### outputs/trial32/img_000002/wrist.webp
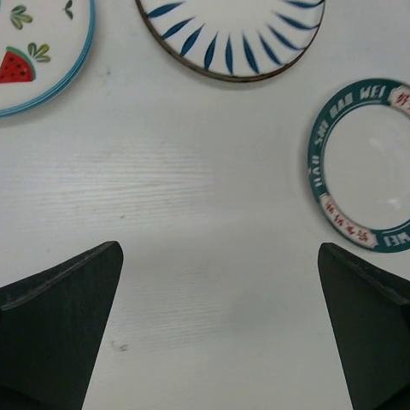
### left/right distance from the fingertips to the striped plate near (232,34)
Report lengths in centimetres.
0.4cm to the right

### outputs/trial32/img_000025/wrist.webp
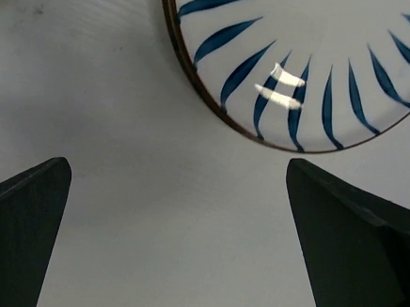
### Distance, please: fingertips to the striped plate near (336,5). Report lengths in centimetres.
13.5cm

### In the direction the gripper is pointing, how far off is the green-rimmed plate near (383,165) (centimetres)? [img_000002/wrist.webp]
20.9cm

